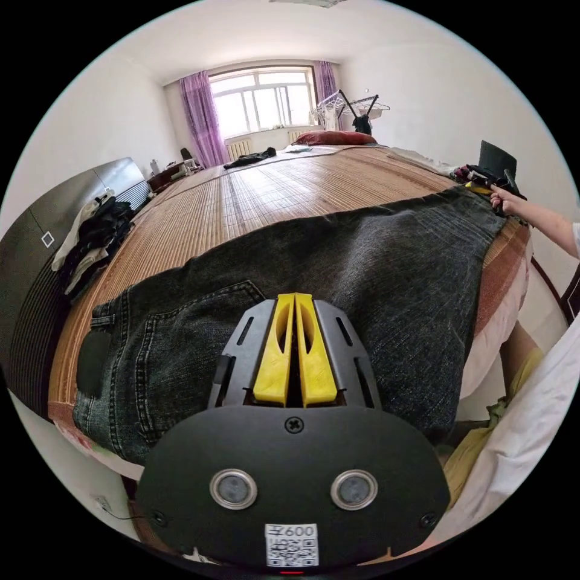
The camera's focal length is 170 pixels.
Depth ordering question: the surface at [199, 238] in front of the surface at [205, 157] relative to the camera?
Yes.
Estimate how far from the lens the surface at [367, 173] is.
59.6 cm.
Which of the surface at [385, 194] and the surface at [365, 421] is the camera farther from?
That would be the surface at [385, 194].
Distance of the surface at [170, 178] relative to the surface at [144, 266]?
I'd say 235.7 cm.
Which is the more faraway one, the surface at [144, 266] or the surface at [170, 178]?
The more distant is the surface at [170, 178].
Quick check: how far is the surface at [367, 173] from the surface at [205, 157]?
I'd say 413.7 cm.
